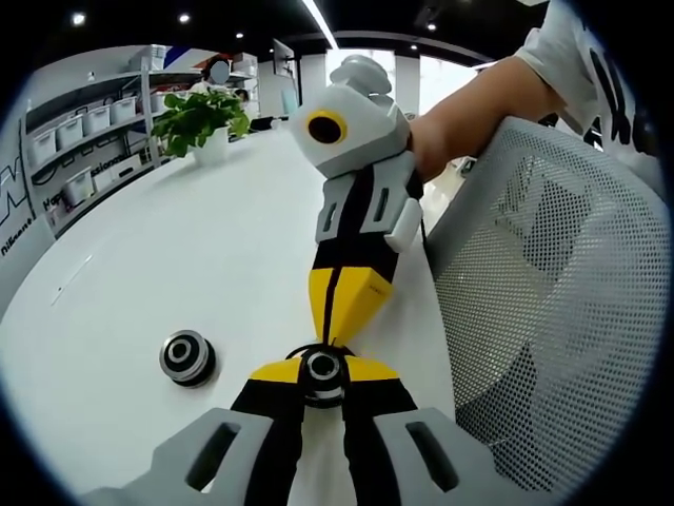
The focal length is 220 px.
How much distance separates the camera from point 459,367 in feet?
0.47

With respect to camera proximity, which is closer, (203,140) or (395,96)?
(203,140)

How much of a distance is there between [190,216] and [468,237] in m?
0.41

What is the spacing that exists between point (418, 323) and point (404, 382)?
0.05 meters

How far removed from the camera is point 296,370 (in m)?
0.09

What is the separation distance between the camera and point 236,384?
0.403 ft

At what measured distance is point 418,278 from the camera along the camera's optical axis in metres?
0.20

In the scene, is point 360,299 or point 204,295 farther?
point 204,295

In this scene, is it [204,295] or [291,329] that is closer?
[291,329]

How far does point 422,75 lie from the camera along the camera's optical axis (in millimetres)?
3621

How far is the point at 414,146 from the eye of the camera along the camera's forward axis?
16.7 cm

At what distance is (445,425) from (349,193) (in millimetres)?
152

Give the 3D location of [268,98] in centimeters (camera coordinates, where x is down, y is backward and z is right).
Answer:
(-368.6, -409.0, -149.2)

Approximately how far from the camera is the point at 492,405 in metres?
0.10

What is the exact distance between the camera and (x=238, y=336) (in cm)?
15.4

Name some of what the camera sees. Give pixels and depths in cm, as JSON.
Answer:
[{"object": "metal wheel", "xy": [323, 381], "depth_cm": 11.3}]

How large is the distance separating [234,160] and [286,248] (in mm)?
581

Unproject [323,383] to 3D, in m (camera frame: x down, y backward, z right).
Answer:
(0.071, -0.112, -0.005)
